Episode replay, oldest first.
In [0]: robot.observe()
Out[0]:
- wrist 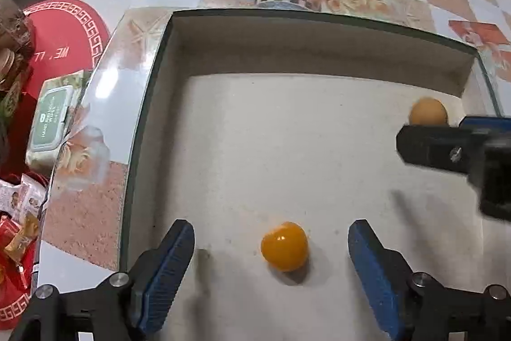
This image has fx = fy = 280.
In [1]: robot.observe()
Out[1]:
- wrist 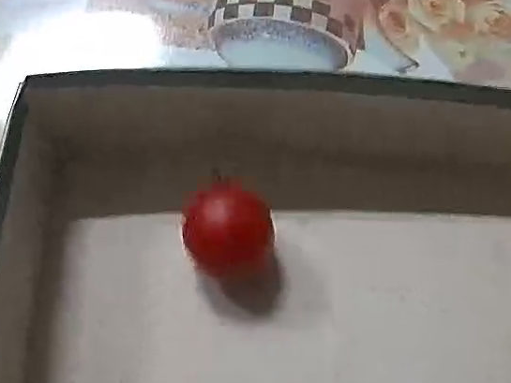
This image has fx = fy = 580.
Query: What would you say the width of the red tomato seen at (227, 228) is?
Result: About 2.2 cm.
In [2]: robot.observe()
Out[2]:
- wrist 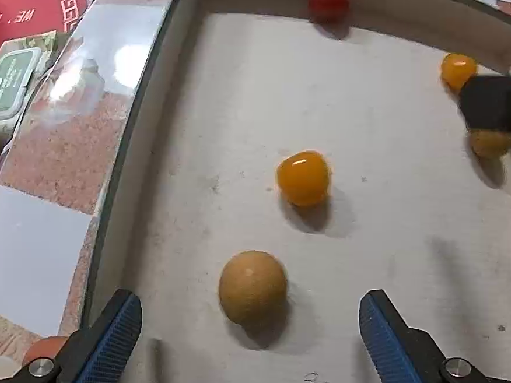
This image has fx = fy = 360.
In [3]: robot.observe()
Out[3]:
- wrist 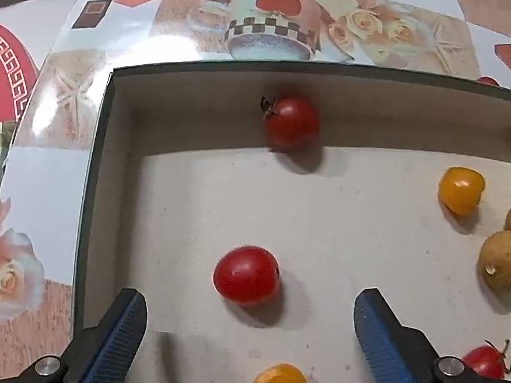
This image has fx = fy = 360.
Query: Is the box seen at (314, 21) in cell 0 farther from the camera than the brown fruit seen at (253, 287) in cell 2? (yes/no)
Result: Yes.
